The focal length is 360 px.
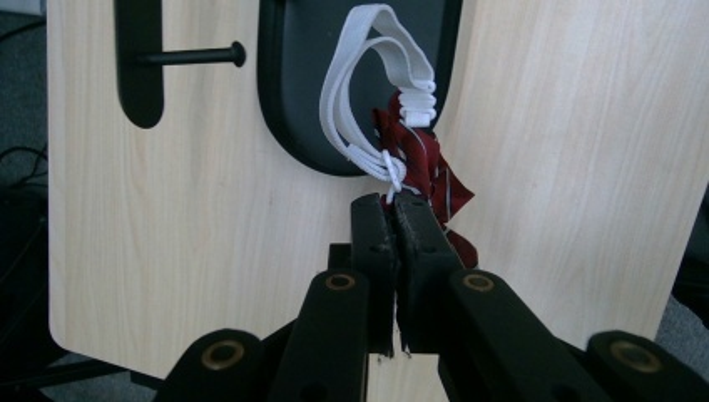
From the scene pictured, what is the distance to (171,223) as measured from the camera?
36.7 centimetres

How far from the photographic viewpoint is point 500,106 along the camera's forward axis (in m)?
0.29

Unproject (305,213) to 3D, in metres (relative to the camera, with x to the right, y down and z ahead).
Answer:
(-0.046, 0.011, 0.337)

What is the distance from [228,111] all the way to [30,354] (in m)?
1.27

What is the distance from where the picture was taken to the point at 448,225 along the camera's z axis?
1.030 ft

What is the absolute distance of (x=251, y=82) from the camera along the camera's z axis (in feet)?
1.07

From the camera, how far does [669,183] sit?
0.906ft

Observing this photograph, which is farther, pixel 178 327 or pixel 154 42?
pixel 178 327

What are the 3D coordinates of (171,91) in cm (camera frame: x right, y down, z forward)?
(-17.4, -10.4, 34.3)

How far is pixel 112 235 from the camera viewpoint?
383 mm

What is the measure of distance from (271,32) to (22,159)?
1387 millimetres

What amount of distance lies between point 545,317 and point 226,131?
33.0cm

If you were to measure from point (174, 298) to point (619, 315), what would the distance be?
1.374 feet

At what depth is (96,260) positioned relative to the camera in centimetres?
39.3

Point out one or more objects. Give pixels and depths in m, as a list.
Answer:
- peg [191,57]: 0.134 m

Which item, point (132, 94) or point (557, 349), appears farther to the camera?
point (132, 94)

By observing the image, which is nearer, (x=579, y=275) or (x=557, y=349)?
(x=557, y=349)

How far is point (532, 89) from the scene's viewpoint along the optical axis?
284 millimetres
